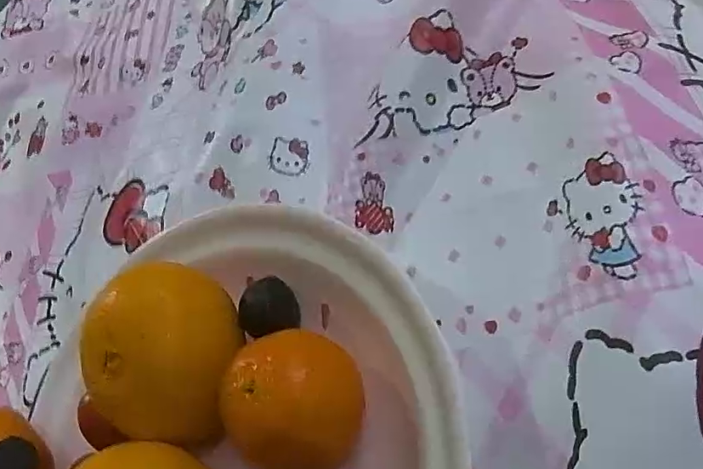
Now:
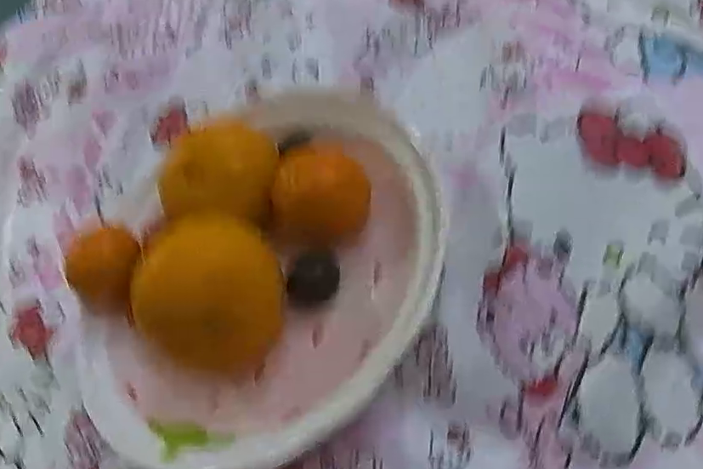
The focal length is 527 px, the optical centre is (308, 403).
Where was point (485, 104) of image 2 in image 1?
[554, 257]
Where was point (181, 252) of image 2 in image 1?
out of view
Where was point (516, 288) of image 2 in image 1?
out of view
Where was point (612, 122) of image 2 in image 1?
out of view
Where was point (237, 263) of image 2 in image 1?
out of view
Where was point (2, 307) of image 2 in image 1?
out of view
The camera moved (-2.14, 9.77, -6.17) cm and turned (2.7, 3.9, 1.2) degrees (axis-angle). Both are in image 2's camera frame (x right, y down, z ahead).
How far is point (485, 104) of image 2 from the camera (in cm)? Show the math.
In image 1: (554, 257)
Lens distortion: too large to triangulate
Depth: about 19.3 cm
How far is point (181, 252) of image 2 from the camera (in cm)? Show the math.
In image 1: out of view, so can't triangulate
Depth: about 19.5 cm
